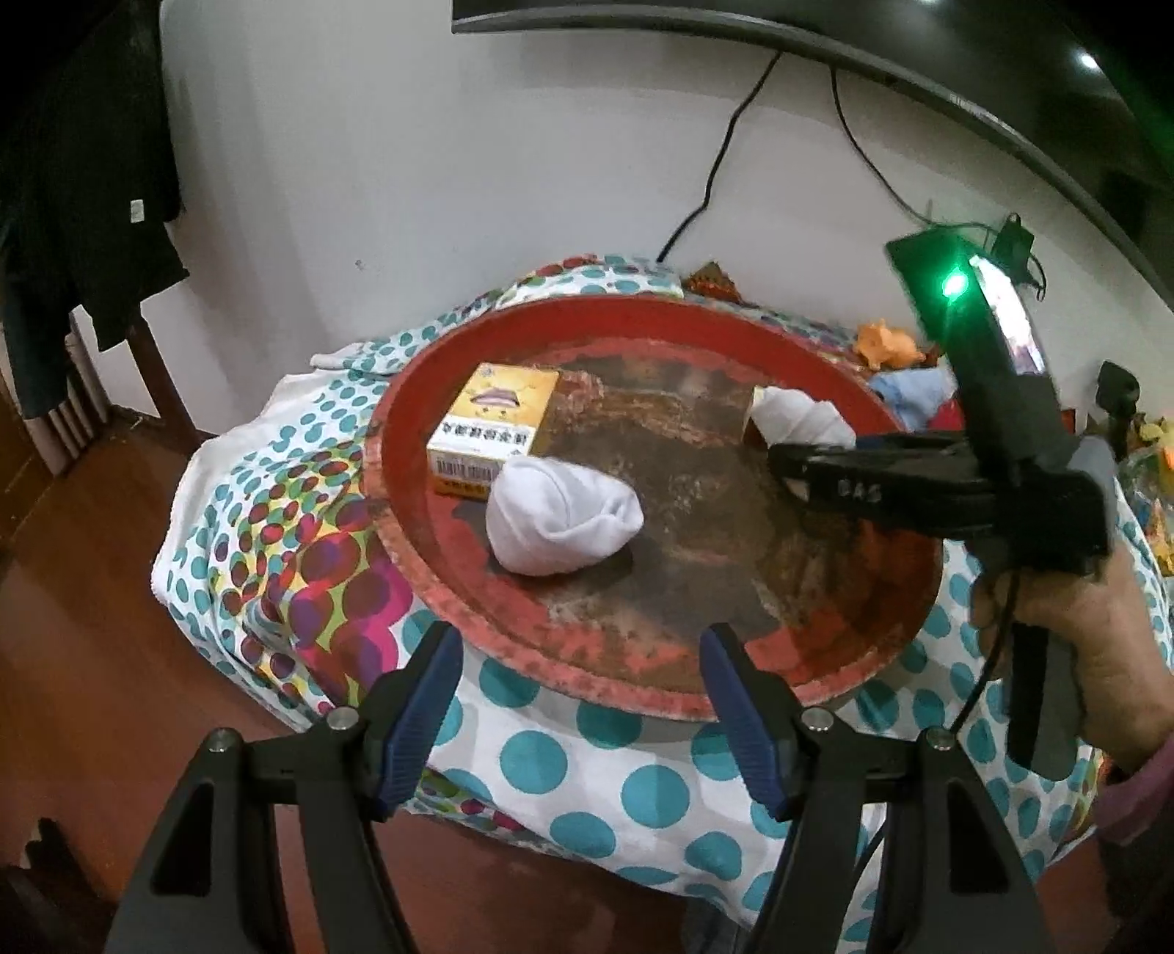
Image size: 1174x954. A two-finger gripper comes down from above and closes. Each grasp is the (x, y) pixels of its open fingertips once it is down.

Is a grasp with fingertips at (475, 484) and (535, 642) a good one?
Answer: No

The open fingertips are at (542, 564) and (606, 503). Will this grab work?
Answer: No

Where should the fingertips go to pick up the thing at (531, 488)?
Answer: [[500, 597], [636, 478]]

